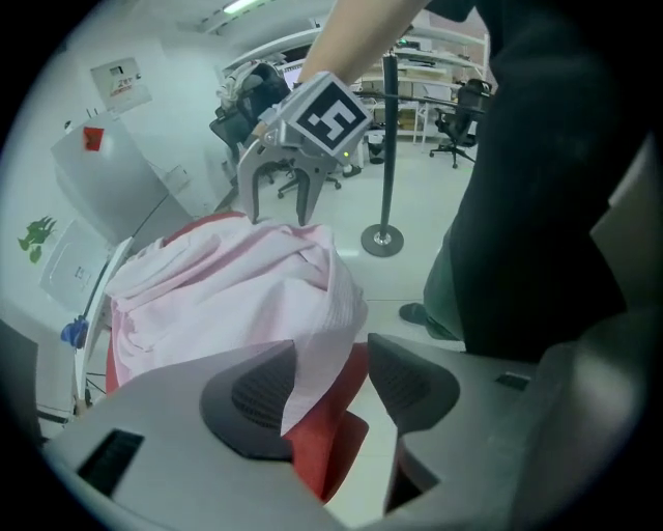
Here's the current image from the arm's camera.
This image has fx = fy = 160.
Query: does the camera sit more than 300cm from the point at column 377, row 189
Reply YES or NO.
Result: NO.
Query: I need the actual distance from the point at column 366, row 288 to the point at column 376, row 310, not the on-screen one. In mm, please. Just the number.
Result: 134
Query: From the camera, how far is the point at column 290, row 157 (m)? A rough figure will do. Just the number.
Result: 0.16
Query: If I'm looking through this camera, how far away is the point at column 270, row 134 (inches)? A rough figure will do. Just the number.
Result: 5
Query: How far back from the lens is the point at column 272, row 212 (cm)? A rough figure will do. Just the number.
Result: 146
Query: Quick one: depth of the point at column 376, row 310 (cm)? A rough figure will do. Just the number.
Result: 77
